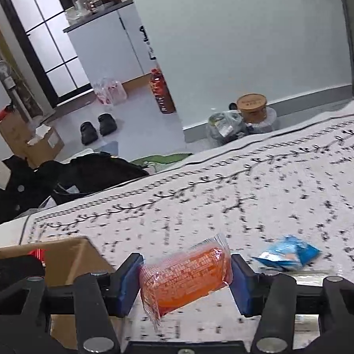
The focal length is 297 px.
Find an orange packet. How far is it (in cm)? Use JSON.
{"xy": [185, 277], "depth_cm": 11.8}
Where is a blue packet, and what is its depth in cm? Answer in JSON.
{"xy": [287, 253], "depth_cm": 26.1}
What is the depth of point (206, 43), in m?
1.221
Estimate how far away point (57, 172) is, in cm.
148.7
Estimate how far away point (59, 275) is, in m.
0.319
